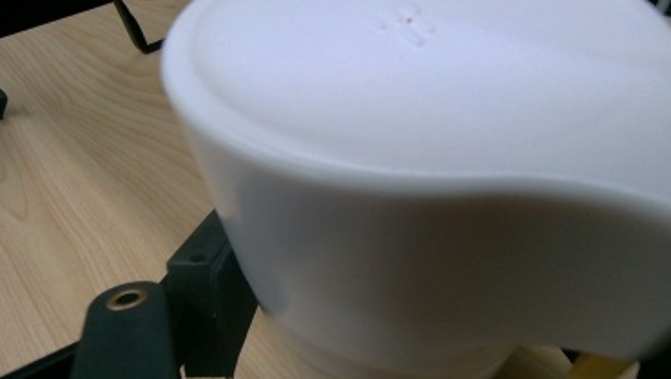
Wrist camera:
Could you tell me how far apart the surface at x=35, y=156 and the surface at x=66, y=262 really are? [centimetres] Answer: The surface at x=35, y=156 and the surface at x=66, y=262 are 10.8cm apart.
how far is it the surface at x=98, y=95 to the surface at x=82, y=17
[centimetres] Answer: The Euclidean distance from the surface at x=98, y=95 to the surface at x=82, y=17 measures 18.9cm.
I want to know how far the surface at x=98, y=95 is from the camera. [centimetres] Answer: The surface at x=98, y=95 sits 31.9cm from the camera.
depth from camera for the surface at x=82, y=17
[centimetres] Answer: The z-distance from the camera to the surface at x=82, y=17 is 44.1cm.
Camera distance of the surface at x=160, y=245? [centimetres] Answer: The surface at x=160, y=245 appears at a camera distance of 20.7cm.
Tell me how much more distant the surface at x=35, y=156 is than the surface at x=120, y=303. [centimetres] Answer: The distance from the camera to the surface at x=35, y=156 exceeds that to the surface at x=120, y=303 by 20.0cm.
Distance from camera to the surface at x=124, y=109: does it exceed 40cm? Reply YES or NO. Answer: NO
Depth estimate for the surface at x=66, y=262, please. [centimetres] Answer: The surface at x=66, y=262 appears at a camera distance of 20.6cm.
